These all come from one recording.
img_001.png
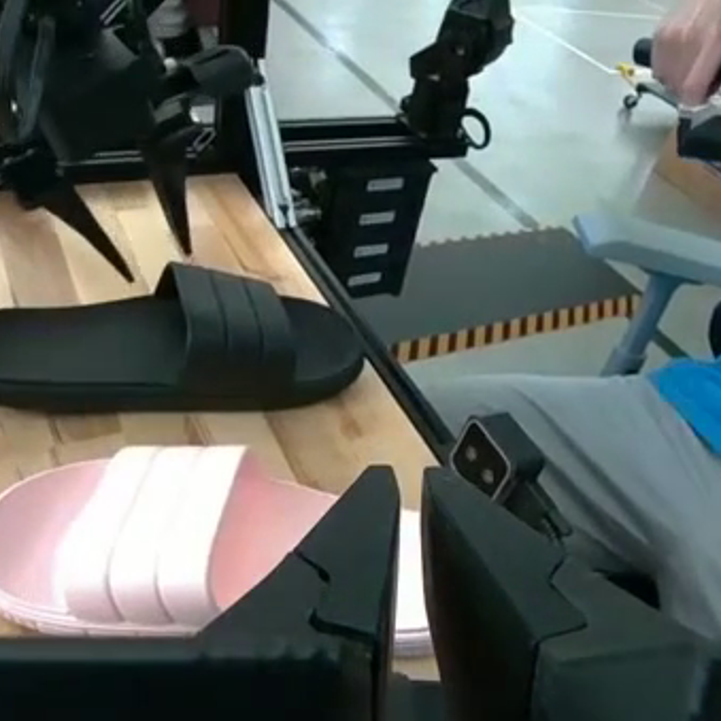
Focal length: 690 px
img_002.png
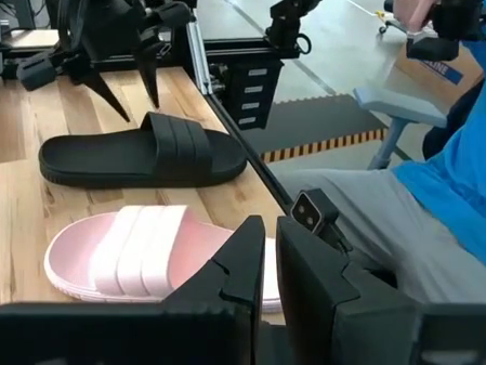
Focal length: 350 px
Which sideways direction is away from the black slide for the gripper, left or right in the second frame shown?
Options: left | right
right

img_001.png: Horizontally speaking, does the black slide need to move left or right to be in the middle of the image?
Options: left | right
right

